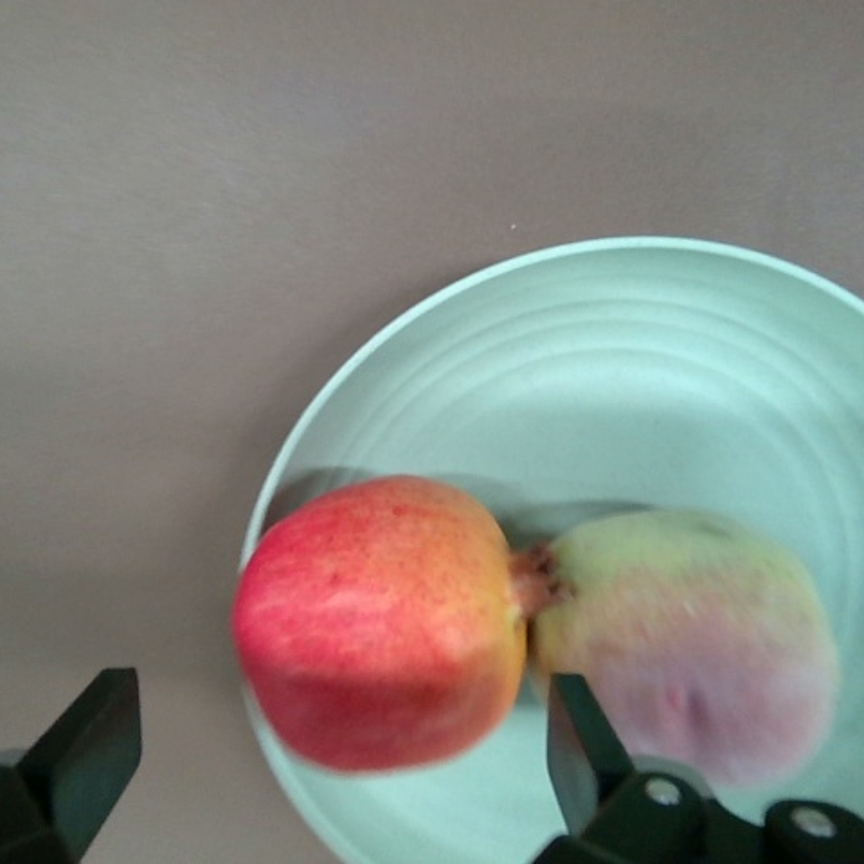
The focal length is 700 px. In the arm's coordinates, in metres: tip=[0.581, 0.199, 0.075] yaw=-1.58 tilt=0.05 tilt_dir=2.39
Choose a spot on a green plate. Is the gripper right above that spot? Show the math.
Green plate: at (584, 378)
Spot straight below the gripper: (349, 688)
Offset right in the picture ≈ 0.069 m
Offset up in the picture ≈ 0.068 m
Picture right, in the arm's axes = (cos(yaw), sin(yaw)) = (cos(-1.58), sin(-1.58)) = (-0.009, -1.000)
Picture up, in the arm's axes = (-sin(yaw), cos(yaw)) = (1.000, -0.009)
Move = offset right × picture right + offset up × picture up = 0.069 × (-0.009, -1.000) + 0.068 × (1.000, -0.009) = (0.067, -0.070) m
New position = tip + move = (0.581, 0.199) + (0.067, -0.070) = (0.648, 0.129) m
Distance to move = √(0.067² + (-0.070)²) = 0.097 m
Lined up (within 0.02 m)? 0.097 ≥ 0.02, so no
